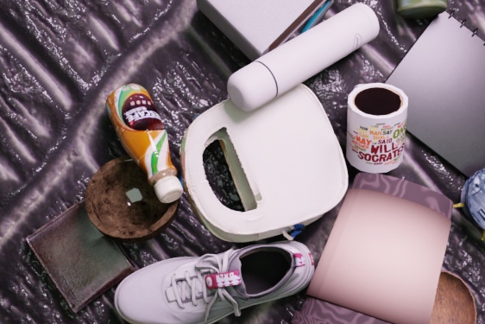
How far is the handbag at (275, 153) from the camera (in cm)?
101.2
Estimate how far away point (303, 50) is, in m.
0.963
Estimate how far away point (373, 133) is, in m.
0.988
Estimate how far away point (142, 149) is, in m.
0.975
